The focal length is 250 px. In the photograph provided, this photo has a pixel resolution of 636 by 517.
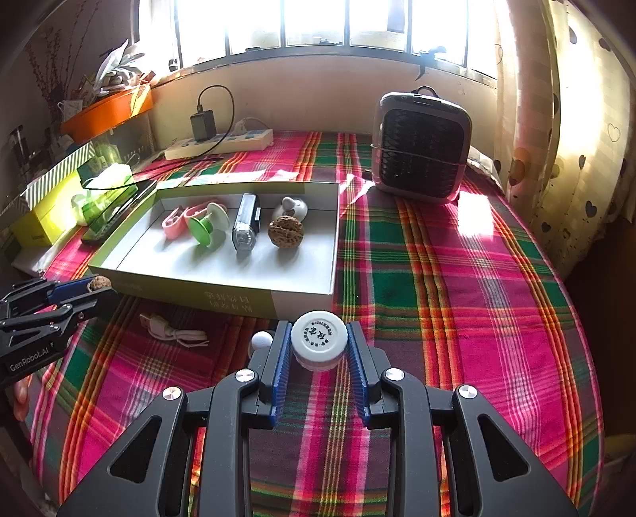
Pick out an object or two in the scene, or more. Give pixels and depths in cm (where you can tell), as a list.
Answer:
- small heater (421,147): 23.3 cm
- power strip (223,143): 42.3 cm
- white cable (175,332)
- small white round jar (319,341): 10.8 cm
- plaid cloth (457,298): 18.3 cm

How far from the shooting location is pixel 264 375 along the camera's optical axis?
0.079 meters

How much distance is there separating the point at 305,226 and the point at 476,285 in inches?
7.08

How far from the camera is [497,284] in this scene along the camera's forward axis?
0.627 feet

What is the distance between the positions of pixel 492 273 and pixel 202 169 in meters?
0.461

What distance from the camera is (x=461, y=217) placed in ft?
0.883

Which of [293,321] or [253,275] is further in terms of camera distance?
[253,275]

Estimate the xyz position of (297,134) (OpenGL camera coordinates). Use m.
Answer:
(-0.042, 0.303, -0.502)

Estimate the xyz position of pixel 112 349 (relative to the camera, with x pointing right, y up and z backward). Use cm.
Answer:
(-17.6, -7.1, -14.7)

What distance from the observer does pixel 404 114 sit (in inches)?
8.54

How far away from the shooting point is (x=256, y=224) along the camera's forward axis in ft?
0.740

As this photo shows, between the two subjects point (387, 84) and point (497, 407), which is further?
point (387, 84)

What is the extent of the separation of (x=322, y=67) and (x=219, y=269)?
1.595ft

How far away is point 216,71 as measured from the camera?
1.345ft

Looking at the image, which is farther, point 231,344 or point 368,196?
point 368,196

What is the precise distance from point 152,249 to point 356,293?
8.83 inches

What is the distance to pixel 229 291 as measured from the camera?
0.152 meters

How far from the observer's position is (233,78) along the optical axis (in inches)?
16.72
